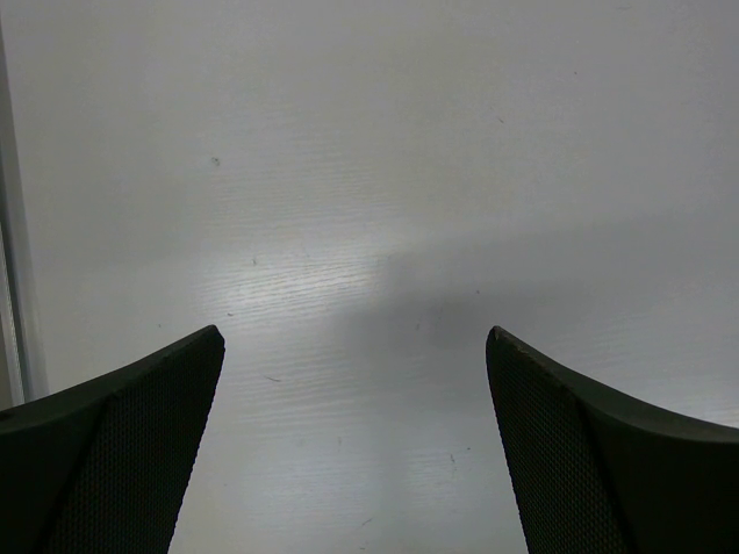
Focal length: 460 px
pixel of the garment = No garment in view
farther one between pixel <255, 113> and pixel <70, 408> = pixel <255, 113>
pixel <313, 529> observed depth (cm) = 33.8
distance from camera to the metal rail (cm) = 36.3
